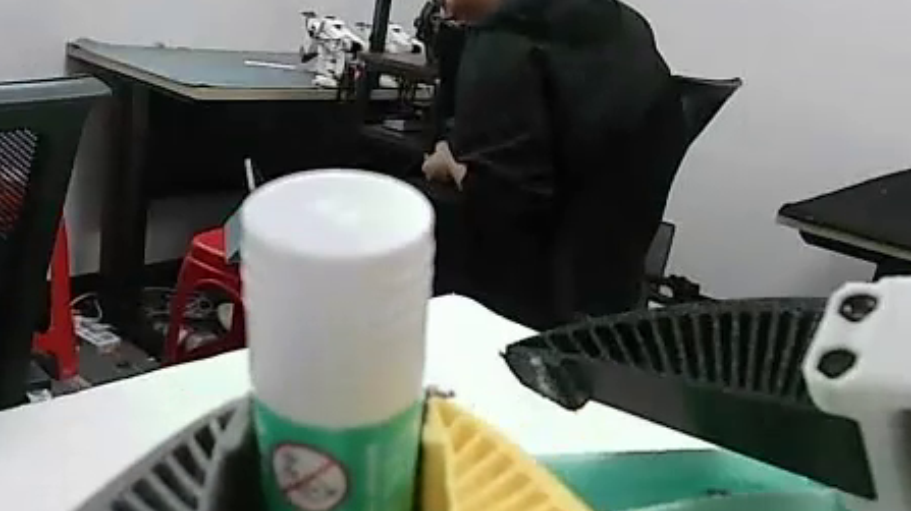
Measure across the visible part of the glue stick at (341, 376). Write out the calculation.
Physical size ≈ 2.0 cm
Opposite edges: (251, 376), (422, 376)
Size in pixels = 422 − 251 = 171 px
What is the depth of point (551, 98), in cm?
135.7
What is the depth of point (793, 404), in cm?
16.0
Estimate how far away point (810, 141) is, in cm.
240.8
